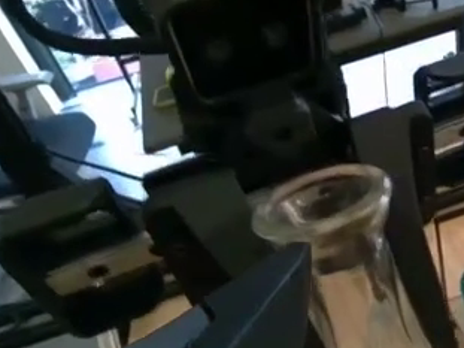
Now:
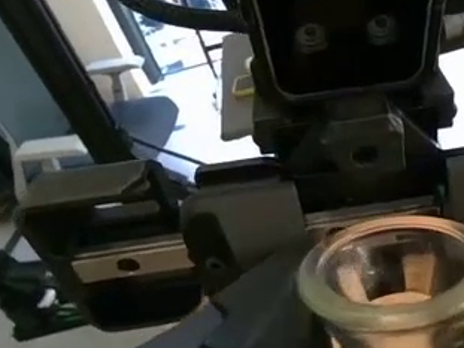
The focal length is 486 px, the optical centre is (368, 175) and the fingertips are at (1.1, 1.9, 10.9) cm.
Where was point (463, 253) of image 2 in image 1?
[367, 183]
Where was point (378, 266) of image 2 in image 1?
[309, 216]
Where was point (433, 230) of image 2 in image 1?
[345, 175]
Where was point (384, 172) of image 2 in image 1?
[301, 145]
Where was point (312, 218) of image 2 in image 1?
[252, 196]
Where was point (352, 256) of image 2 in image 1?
[289, 208]
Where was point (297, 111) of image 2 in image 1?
[217, 112]
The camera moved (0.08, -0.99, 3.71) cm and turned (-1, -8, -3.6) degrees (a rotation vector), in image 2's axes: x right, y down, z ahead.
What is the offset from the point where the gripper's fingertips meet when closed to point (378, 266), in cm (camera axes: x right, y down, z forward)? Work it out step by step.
Match in image 1: (309, 216)
Lens distortion: small
Corrected for the turn = (309, 216) rotated by (1, 8, 3.6) degrees = (375, 206)
Parallax in y = 206 - 266 = -60 px
Pixels from centre = 206 - 175 = 31 px
Depth = (focal length * move down - pixels from centre * move ahead) / parallax = (486 * (-0.99) - 31 * 3.71) / (-60) = (-481.14 - 115.01) / (-60) = -596.15 / (-60) = 9.9 cm
Right of the camera = (x - centre x) * depth / focal length = (378 - 368) * 9.9 / 486 = 0.2 cm
Down from the camera = (y - centre y) * depth / focal length = (266 - 175) * 9.9 / 486 = 1.9 cm
From the fingertips = (right, down, depth) - fingertips = (0.2, 1.9, 9.9) - (1.1, 1.9, 10.9) = (-0.9, 0.0, -1.0) cm
Would the fingertips close on that exact spot? yes
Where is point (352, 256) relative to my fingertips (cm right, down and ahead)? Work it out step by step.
Match in image 1: (289, 208)
Lens distortion: small
Corrected for the turn = (289, 208) rotated by (1, 8, 3.6) degrees = (356, 196)
Parallax in y = 196 - 256 = -60 px
Pixels from centre = 196 - 175 = 21 px
Depth = (focal length * move down - pixels from centre * move ahead) / parallax = (486 * (-0.99) - 21 * 3.71) / (-60) = (-481.14 - 77.91) / (-60) = -559.05 / (-60) = 9.3 cm
Right of the camera = (x - centre x) * depth / focal length = (352 - 368) * 9.3 / 486 = -0.3 cm
Down from the camera = (y - centre y) * depth / focal length = (256 - 175) * 9.3 / 486 = 1.6 cm
From the fingertips = (right, down, depth) - fingertips = (-0.3, 1.6, 9.3) - (1.1, 1.9, 10.9) = (-1.4, -0.3, -1.6) cm
Would the fingertips close on that exact spot? yes
